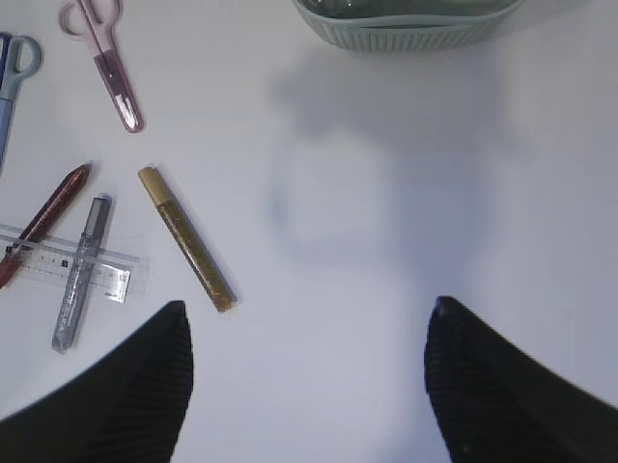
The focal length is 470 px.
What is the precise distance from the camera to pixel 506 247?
352 millimetres

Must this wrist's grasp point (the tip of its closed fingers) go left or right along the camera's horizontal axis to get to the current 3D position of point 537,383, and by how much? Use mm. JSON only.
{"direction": "right", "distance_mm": 39}

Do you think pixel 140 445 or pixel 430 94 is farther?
pixel 430 94

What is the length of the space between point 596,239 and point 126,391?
1.164 feet

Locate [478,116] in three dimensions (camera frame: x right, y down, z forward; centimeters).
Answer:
(12.5, -7.2, 35.4)

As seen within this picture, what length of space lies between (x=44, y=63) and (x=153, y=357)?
1.296 feet

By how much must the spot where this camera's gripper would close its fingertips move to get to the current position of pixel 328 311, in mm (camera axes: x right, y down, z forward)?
(16, 51, 249)

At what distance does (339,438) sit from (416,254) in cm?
15.5

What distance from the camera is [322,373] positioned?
0.37 m

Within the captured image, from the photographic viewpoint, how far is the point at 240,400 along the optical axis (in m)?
0.38

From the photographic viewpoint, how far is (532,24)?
349 mm

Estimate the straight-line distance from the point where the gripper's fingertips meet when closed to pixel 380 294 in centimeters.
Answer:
25.2

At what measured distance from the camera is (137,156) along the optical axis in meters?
0.39

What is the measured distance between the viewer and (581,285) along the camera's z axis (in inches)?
13.59

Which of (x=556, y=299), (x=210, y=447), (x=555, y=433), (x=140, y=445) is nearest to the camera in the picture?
(x=555, y=433)

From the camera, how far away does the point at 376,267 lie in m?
0.36

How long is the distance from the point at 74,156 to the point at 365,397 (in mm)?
306

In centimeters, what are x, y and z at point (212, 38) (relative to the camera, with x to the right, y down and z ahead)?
(-7.8, -14.0, 38.1)

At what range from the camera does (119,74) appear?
0.39 metres

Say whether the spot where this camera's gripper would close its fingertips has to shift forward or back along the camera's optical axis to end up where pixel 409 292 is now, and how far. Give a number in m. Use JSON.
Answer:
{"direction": "forward", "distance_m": 0.240}

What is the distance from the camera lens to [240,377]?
0.38 metres

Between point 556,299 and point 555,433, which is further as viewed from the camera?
point 556,299

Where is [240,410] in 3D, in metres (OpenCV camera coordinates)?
(-0.055, 0.157, 0.379)

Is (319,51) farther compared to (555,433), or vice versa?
(319,51)

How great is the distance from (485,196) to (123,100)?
0.30 metres

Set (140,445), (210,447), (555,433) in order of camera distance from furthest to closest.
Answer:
(210,447) → (140,445) → (555,433)

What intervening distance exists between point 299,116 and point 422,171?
0.10 meters
